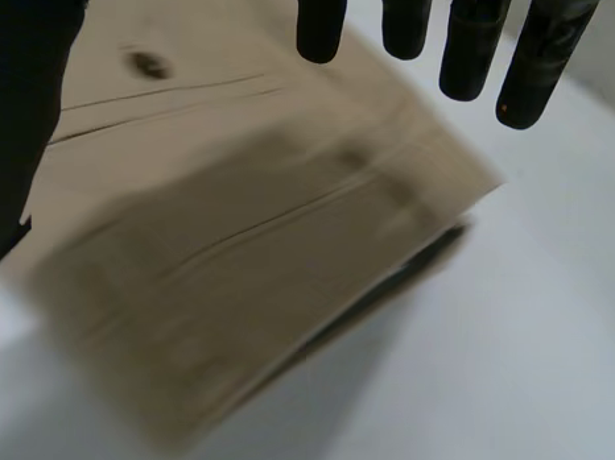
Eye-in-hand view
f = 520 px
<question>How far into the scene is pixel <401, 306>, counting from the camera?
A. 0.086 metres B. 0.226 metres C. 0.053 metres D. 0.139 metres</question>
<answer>B</answer>
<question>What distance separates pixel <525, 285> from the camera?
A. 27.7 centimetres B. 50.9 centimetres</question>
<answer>A</answer>
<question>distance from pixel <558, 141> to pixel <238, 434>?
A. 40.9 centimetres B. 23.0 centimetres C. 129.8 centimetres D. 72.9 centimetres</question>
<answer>A</answer>
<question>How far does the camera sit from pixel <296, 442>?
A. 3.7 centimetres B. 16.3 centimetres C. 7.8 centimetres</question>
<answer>B</answer>
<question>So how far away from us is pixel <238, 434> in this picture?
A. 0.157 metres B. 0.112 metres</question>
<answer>A</answer>
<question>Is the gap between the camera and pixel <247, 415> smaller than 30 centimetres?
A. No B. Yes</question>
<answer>B</answer>
